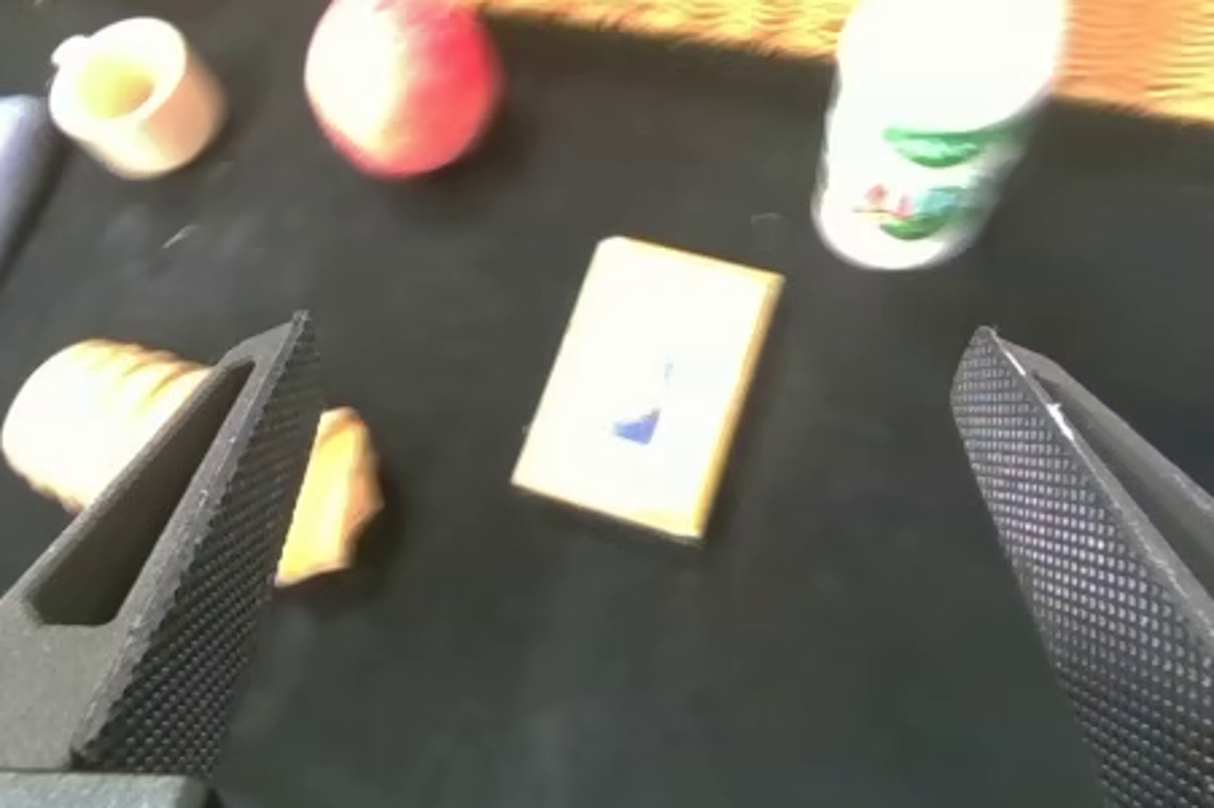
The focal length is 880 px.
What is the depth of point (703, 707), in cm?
27.8
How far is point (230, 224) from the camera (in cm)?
37.6
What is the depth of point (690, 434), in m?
0.292
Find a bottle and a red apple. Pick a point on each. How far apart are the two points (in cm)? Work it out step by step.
Bottle: at (951, 36), depth ≈ 21.3 cm
Red apple: at (402, 68), depth ≈ 31.3 cm
Offset across the image ≈ 15.7 cm
Depth offset = 31.3 − 21.3 = 10.0 cm
Total distance = √(offset across the image² + depth offset²) = √(15.7² + 10.0²) = 18.6 cm
